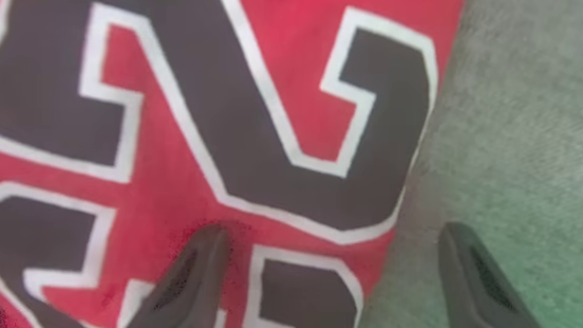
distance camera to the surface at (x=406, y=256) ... 0.105 metres.
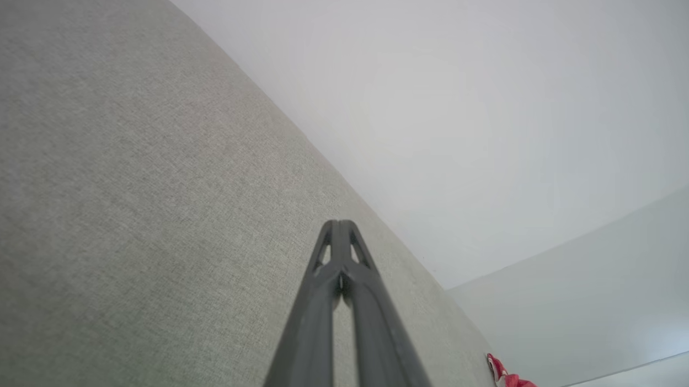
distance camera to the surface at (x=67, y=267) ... 0.122 metres.
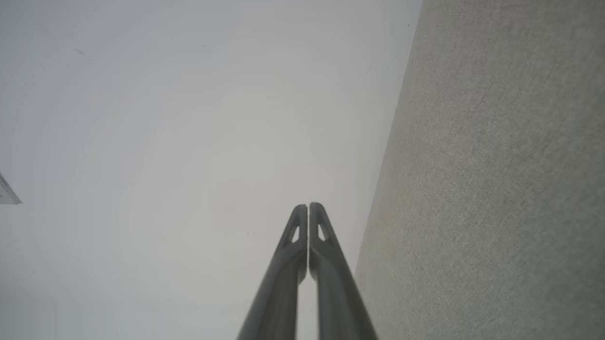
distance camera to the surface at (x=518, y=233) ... 0.138 metres.
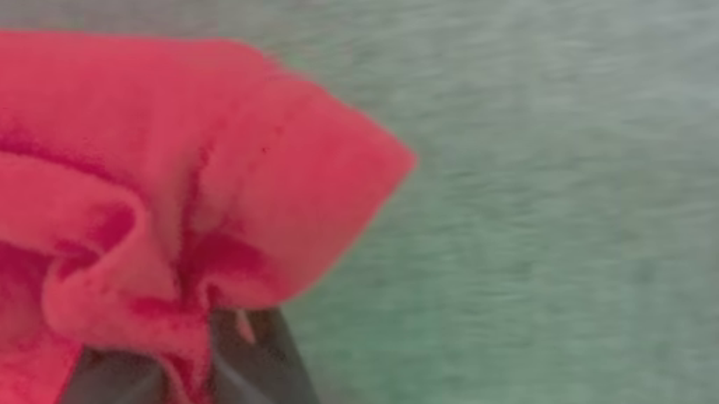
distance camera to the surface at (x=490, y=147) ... 0.127 metres.
